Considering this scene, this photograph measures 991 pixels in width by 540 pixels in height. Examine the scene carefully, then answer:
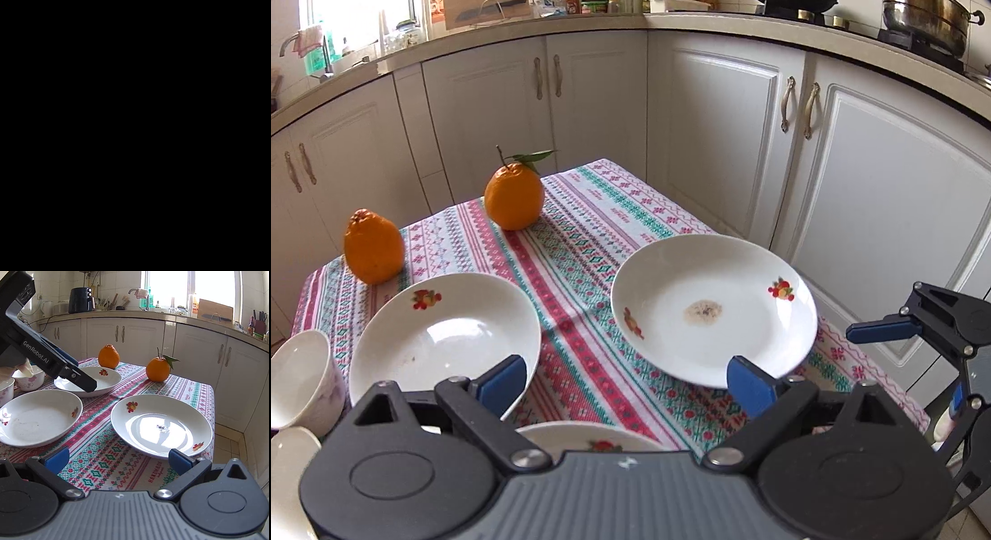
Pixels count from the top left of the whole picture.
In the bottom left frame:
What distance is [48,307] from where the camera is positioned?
56.11 inches

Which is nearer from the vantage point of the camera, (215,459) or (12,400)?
(12,400)

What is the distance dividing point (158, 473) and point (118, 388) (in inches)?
10.85

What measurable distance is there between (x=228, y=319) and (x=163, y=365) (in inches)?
47.96

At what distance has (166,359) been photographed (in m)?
0.480

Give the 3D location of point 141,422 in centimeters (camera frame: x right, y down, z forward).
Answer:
(1.3, 3.2, 29.4)

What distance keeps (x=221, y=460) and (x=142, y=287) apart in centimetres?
184.3

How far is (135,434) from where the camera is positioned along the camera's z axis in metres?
0.263

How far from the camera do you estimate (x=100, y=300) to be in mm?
1557

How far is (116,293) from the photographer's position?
1.468 meters

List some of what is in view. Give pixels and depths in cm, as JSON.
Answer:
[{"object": "dried stain", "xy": [161, 426], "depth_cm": 28.9}]

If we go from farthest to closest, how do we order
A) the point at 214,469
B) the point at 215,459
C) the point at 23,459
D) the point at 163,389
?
the point at 215,459 > the point at 163,389 > the point at 23,459 > the point at 214,469

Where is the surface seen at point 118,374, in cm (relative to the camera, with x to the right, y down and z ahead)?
(-4.4, -8.9, 43.3)

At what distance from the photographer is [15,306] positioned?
0.116 meters

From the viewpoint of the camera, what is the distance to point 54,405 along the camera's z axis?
0.985ft

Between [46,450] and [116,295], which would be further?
[116,295]

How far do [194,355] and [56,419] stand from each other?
1.034 metres

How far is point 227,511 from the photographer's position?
0.040 metres
